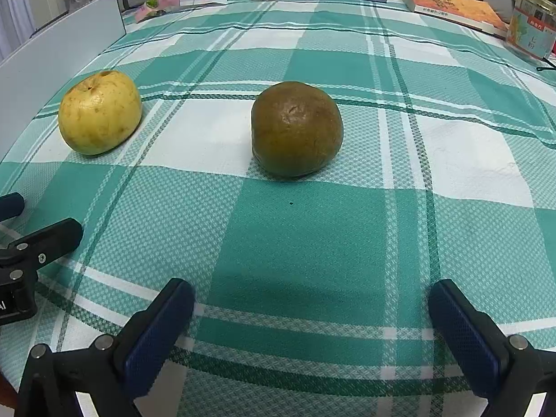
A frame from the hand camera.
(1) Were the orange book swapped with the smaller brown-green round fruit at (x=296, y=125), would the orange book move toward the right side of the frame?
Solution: No.
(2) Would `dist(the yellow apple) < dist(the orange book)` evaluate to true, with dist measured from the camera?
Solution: Yes.
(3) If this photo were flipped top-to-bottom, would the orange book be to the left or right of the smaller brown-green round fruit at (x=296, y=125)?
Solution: Right.
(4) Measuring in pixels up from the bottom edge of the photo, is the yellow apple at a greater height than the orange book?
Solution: No.
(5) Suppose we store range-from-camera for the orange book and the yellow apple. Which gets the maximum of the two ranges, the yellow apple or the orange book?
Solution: The orange book.
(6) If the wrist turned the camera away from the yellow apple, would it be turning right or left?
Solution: Right.
